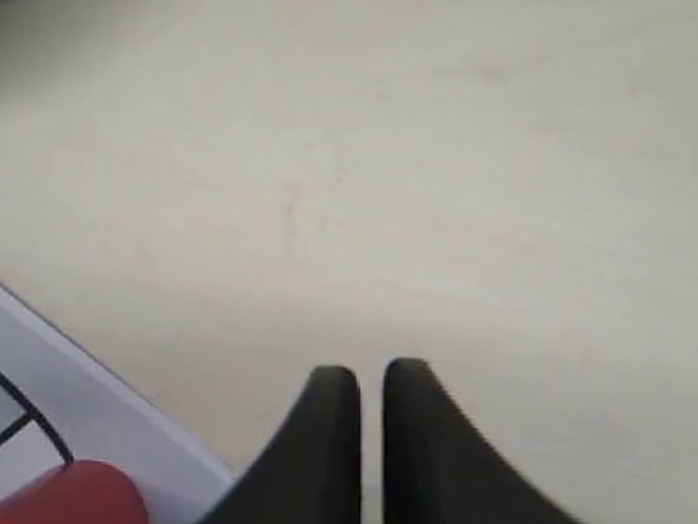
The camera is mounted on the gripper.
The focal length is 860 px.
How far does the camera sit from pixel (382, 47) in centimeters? Pixel (382, 47) sits about 22.3 cm away.
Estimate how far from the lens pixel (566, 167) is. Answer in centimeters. 22.3 cm from the camera.
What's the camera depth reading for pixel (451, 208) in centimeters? Maybe 22.2 cm.
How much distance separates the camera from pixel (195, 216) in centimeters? Roughly 22.0 cm from the viewpoint.
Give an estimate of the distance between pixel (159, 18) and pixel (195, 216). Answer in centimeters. Around 5.3 cm.
